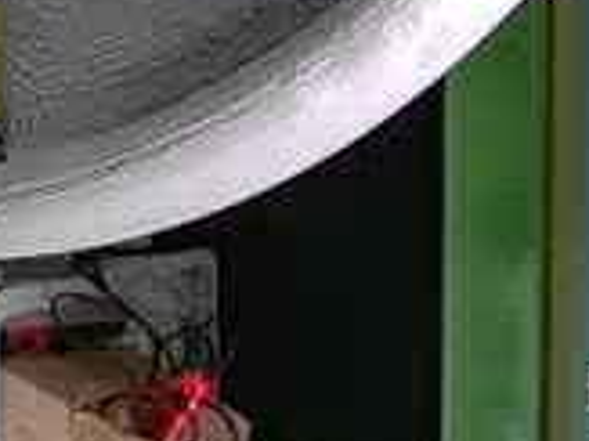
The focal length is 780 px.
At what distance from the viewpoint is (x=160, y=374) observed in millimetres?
838

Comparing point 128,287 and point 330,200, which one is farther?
point 330,200

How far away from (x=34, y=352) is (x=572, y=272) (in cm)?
66.2

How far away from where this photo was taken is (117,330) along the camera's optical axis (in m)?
0.90

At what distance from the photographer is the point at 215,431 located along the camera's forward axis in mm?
868

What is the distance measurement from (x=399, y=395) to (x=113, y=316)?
0.54m

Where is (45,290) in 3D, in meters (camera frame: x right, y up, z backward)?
(-0.261, -0.074, -0.824)

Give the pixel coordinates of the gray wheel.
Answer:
[323, 99]

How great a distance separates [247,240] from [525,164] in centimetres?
89.6

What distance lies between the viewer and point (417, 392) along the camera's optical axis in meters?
1.25

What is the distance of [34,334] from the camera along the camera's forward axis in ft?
2.79

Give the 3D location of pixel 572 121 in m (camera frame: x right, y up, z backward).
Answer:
(0.115, 0.041, -0.319)

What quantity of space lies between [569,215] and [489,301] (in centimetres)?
13.6

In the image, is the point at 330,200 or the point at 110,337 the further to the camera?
the point at 330,200

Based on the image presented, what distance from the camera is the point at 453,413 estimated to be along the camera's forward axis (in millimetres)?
458

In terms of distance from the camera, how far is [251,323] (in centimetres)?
131.6

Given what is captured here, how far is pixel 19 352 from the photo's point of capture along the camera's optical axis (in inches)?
32.90
